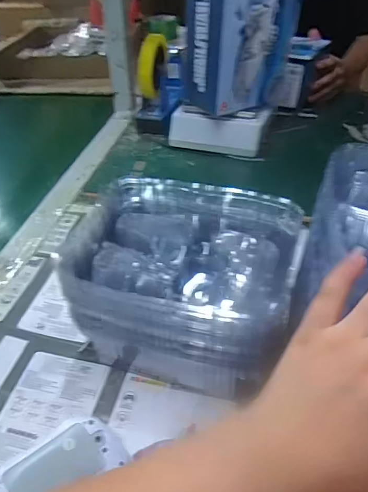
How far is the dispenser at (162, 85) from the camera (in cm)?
87.6
